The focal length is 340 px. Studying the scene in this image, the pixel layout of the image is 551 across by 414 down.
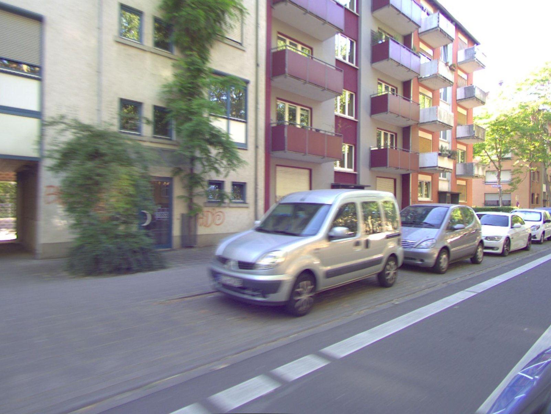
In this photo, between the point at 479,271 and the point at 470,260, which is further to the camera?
the point at 470,260

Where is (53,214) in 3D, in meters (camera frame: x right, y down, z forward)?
(-5.61, 0.17, 8.30)

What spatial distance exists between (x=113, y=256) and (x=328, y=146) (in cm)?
1047

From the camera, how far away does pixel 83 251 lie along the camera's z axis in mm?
6656

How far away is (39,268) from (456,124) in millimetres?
27851

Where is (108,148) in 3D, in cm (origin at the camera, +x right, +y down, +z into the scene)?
(-362, -123, 721)

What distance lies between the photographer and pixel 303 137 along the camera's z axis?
1370 centimetres

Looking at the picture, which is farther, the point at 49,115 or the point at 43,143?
the point at 43,143

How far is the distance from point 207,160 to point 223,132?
1698 mm

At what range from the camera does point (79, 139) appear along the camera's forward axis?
24.6ft

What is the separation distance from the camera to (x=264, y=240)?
16.2ft

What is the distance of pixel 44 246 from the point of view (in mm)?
8157

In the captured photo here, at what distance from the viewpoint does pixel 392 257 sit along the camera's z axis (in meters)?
6.58

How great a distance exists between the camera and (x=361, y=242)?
573 cm

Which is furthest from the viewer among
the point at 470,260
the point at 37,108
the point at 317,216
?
the point at 470,260

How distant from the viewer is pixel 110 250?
6.63 m

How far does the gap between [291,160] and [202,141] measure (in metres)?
6.25

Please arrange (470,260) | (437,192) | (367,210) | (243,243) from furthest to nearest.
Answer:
(437,192), (470,260), (367,210), (243,243)

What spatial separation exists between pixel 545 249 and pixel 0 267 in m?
16.9

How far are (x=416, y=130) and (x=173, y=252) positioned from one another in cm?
1717

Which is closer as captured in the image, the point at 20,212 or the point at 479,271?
the point at 479,271

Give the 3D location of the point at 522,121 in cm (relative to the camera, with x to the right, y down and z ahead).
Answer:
(2562, -851, 3721)

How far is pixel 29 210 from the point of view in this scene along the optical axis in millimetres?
9828
